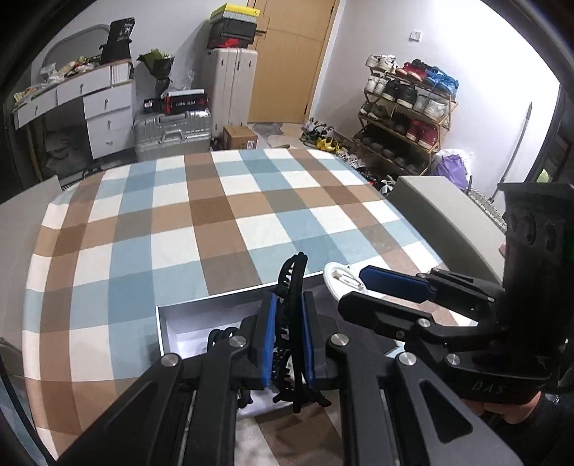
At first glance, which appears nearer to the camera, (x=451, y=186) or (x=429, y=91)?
(x=451, y=186)

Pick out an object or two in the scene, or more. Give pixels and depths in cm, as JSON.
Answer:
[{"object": "white round pin badge", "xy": [339, 278], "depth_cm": 14.1}, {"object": "white open box", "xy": [187, 323], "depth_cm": 17.7}]

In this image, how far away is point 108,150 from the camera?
1.008 meters

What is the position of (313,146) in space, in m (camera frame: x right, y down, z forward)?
(0.210, -0.795, 1.646)

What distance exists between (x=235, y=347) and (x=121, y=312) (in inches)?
8.03

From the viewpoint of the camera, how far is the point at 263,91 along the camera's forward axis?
173.8 centimetres

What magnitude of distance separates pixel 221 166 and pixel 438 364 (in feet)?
1.508

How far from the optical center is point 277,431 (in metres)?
0.146

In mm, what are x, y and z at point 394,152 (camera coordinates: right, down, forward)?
(759, -658, 1346)

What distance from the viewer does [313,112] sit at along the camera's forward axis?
7.036 ft

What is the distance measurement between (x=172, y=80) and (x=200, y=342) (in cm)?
195.3

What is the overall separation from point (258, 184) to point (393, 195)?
33.1 centimetres

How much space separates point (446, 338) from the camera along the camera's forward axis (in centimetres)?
7.6

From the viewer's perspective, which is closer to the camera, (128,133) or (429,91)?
(429,91)

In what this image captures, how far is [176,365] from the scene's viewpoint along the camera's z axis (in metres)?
0.061

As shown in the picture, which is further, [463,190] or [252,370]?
[463,190]

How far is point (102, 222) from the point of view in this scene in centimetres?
26.0

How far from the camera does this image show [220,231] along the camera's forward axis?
0.301 metres
